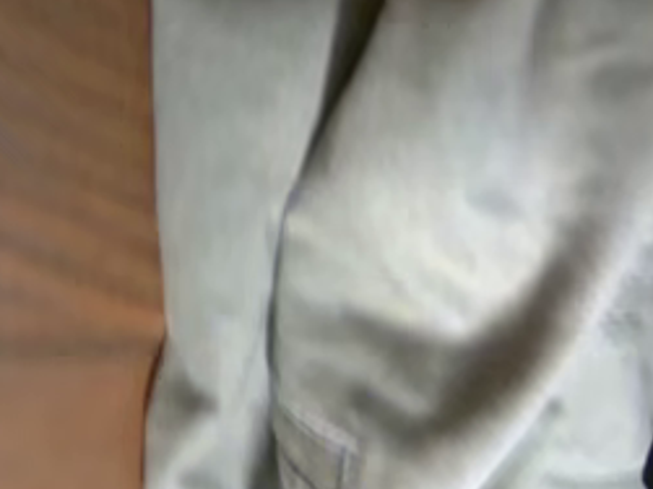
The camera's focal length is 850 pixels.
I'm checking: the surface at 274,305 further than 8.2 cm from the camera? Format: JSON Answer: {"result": true}
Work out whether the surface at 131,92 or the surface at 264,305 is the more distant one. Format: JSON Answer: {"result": "surface at 264,305"}
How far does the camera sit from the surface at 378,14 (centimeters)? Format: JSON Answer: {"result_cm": 14.8}
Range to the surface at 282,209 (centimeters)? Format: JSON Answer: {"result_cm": 16.2}
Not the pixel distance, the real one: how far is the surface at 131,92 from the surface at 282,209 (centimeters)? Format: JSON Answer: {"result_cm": 3.7}
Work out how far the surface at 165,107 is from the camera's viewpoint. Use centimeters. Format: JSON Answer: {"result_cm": 14.4}
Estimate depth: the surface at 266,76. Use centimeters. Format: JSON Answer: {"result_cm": 14.5}
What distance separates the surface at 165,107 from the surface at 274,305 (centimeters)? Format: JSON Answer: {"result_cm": 5.0}
